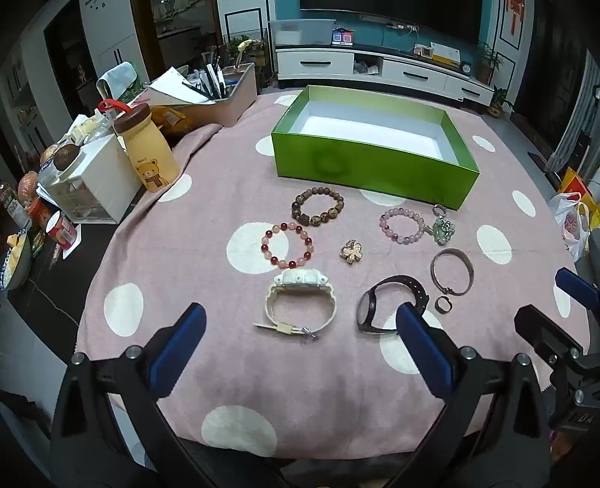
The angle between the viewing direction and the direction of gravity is 33°.
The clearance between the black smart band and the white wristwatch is 2.1 centimeters.
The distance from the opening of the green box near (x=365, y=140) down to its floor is 7.1 centimeters.
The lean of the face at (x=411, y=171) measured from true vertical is 1°.
